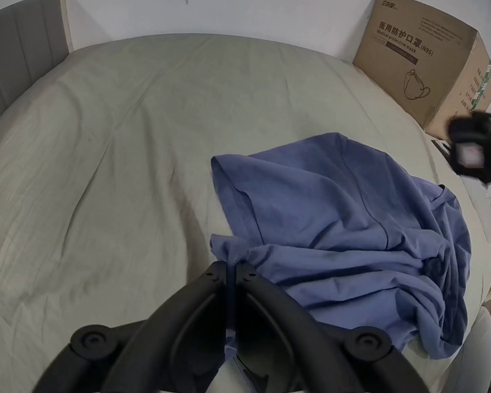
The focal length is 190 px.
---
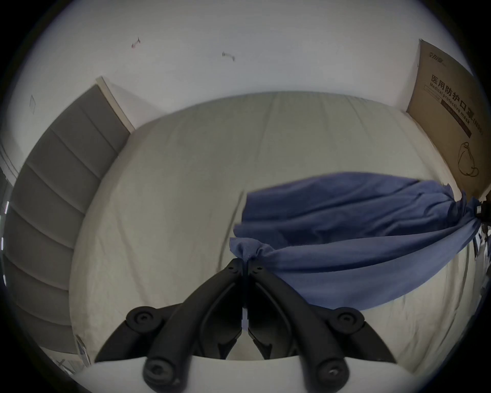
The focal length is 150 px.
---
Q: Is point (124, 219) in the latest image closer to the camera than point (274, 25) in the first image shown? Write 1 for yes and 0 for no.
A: 1
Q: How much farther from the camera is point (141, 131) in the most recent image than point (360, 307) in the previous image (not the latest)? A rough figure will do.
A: 34 centimetres
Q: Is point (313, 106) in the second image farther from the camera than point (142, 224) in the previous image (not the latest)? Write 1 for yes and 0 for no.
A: 1
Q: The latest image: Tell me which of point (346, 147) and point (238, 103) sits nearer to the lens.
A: Point (346, 147)
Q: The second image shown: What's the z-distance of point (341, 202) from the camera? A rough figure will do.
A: ~17 centimetres
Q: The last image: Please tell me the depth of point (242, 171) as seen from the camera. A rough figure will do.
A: ~25 centimetres
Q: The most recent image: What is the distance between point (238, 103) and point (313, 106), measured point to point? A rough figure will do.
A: ~24 centimetres
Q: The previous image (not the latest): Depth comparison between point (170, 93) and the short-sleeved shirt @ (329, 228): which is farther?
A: Point (170, 93)
